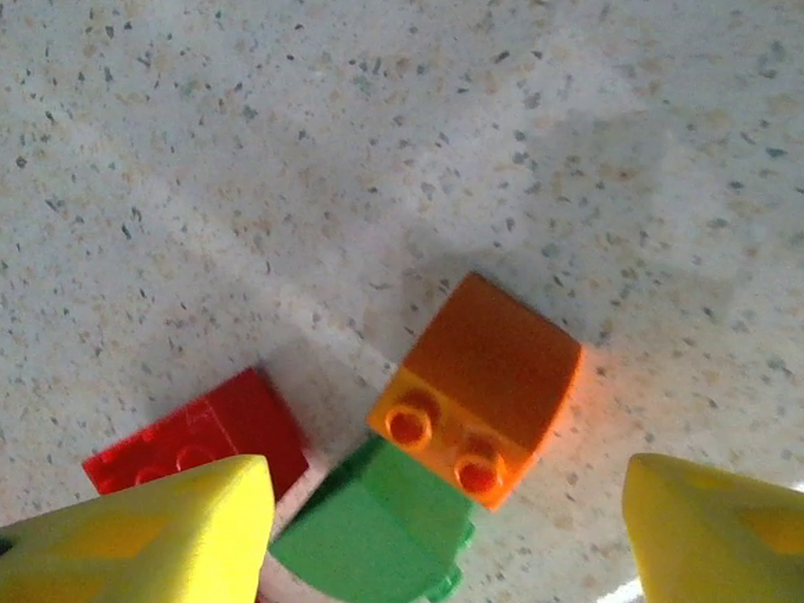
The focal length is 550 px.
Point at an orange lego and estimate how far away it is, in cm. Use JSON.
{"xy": [471, 405], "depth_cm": 10.5}
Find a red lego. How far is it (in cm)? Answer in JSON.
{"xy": [239, 418], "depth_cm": 13.2}
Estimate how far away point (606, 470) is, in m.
0.129
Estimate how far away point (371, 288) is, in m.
0.136
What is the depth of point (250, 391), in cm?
14.0
